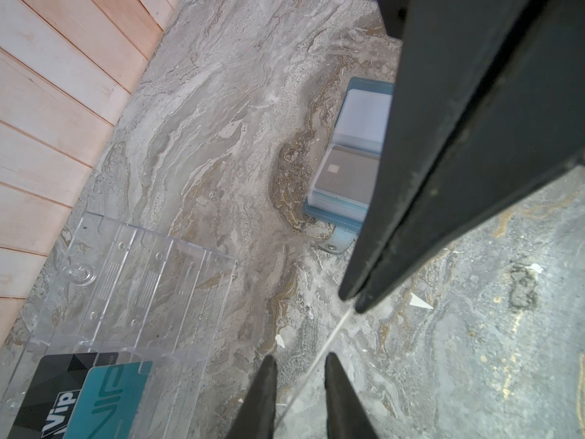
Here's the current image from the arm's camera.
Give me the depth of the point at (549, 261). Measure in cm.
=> 19.1 centimetres from the camera.
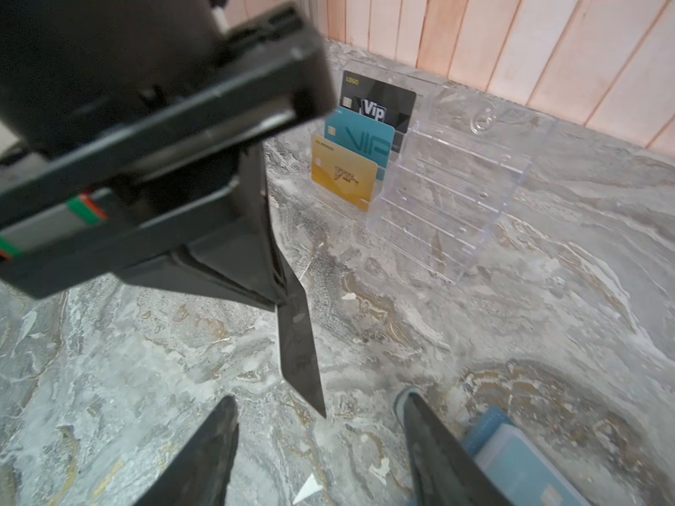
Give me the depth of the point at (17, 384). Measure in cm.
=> 22.4 centimetres from the camera.
